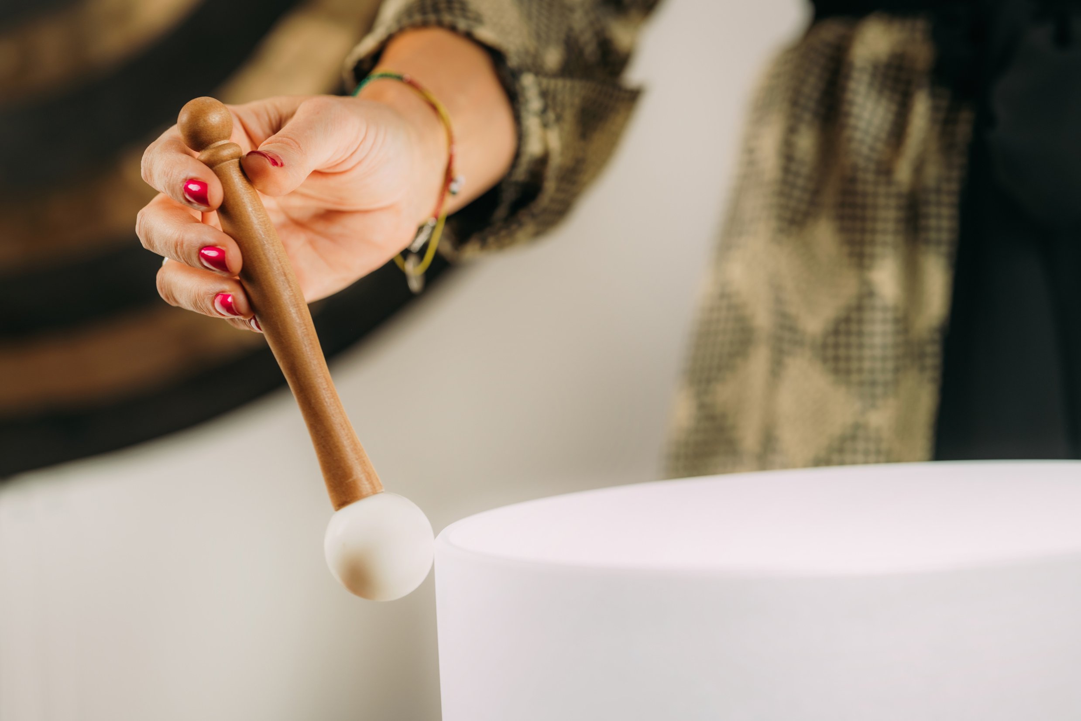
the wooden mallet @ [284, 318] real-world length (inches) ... 9.3
